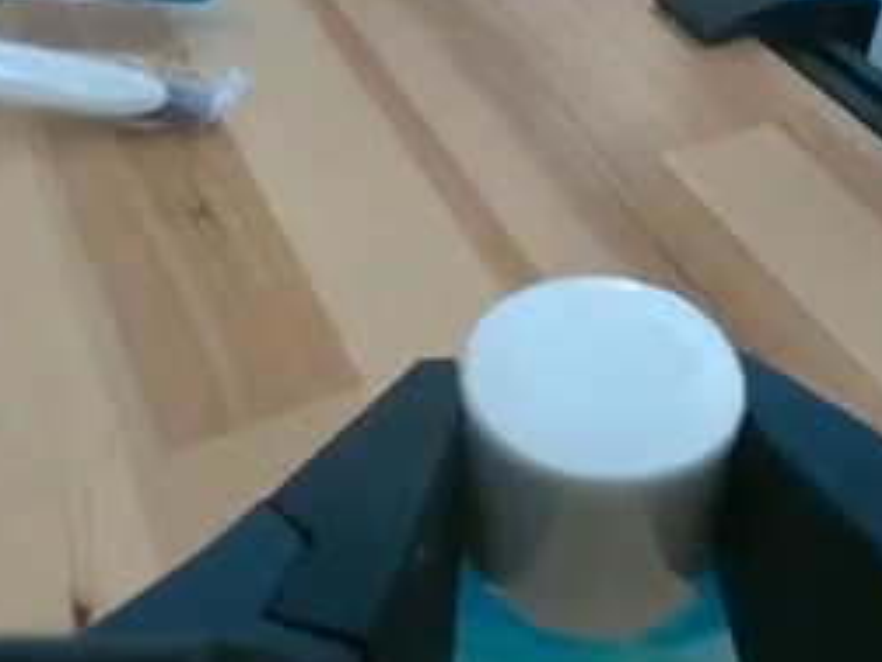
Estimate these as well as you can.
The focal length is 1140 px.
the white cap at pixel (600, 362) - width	1.9 centimetres
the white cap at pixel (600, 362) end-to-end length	2.9 centimetres
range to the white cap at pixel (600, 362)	9.1 centimetres
